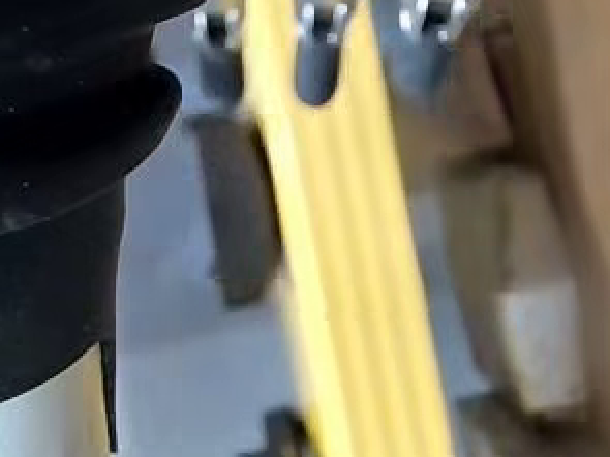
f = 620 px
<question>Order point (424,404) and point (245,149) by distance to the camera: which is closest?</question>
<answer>point (424,404)</answer>
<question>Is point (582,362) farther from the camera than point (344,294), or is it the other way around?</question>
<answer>point (582,362)</answer>
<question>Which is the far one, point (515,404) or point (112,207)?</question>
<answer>point (515,404)</answer>
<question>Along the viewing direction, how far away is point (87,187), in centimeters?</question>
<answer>6.0</answer>
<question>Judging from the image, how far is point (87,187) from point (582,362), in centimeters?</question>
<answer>49.1</answer>
